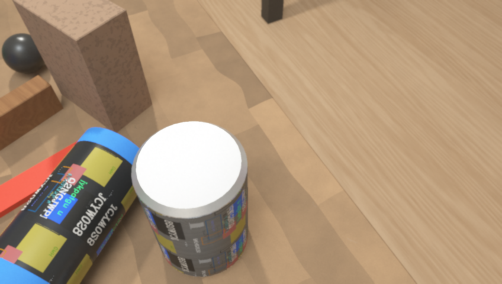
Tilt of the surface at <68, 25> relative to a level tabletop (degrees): 0
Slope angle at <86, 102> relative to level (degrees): 90
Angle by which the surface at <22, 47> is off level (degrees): 37
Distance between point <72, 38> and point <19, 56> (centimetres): 15
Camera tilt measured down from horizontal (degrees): 53
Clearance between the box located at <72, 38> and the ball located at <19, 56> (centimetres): 4
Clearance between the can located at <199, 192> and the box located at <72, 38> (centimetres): 11
